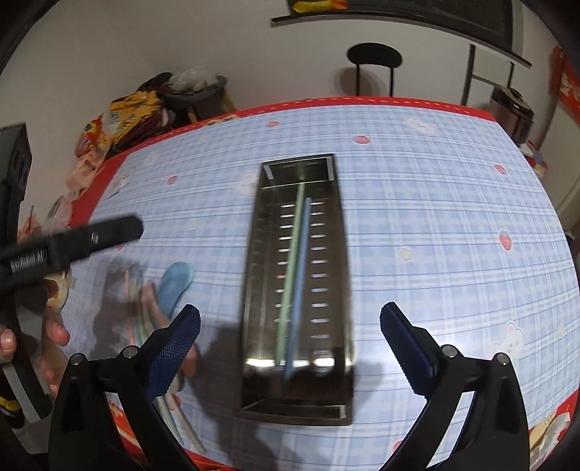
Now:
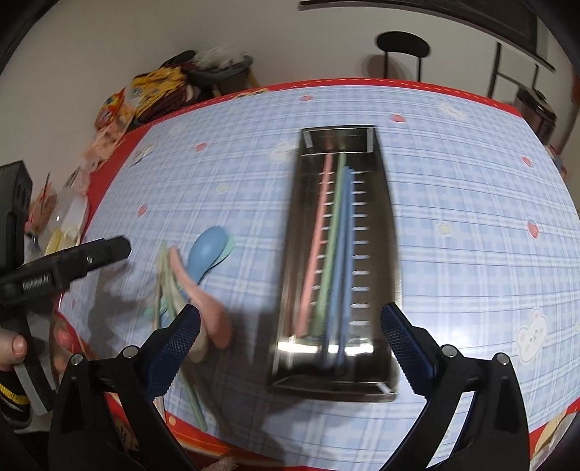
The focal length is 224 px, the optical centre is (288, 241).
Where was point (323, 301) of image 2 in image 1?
[284, 333]
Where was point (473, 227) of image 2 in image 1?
[437, 249]
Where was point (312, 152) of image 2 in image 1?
[272, 185]
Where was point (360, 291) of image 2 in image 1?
[319, 323]
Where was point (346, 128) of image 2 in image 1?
[304, 159]
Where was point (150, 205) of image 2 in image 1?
hidden
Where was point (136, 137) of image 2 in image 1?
[114, 166]
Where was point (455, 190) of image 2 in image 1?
[419, 212]
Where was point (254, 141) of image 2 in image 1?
[221, 174]
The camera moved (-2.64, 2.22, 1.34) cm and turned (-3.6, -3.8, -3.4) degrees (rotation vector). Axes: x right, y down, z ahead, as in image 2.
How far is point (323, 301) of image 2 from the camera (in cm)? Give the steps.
Match in image 1: (284, 333)
Lens distortion: too large to triangulate
Depth ≈ 19.6 cm
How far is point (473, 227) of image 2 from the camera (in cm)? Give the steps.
Match in image 1: (437, 249)
Lens distortion: too large to triangulate
Depth ≈ 18.7 cm
